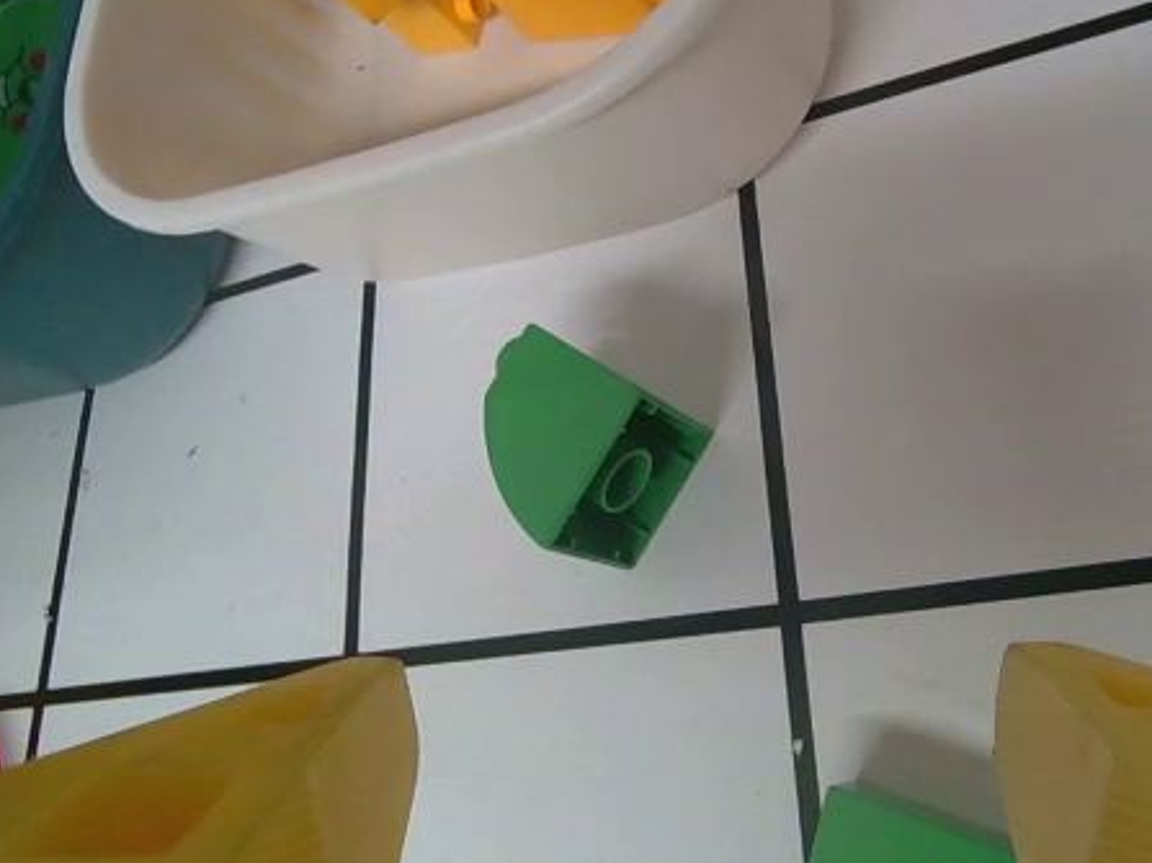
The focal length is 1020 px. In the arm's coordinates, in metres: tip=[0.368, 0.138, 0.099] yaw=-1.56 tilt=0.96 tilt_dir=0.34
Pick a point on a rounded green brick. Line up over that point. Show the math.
Rounded green brick: at (594, 452)
Spot straight below the gripper: (923, 741)
Offset right in the picture ~ -0.044 m
Offset up in the picture ~ 0.045 m
Picture right, in the arm's axes = (cos(yaw), sin(yaw)) = (cos(-1.56), sin(-1.56)) = (0.011, -1.000)
Picture up, in the arm's axes = (-sin(yaw), cos(yaw)) = (1.000, 0.011)
Move = offset right * picture right + offset up * picture up = -0.044 * (0.011, -1.000) + 0.045 * (1.000, 0.011) = (0.045, 0.044) m
New position = tip + move = (0.368, 0.138) + (0.045, 0.044) = (0.413, 0.182) m
Length of the move = sqrt(0.045**2 + 0.044**2) = 0.063 m
Lined up already (within 0.02 m)? 0.063 >= 0.02, so no
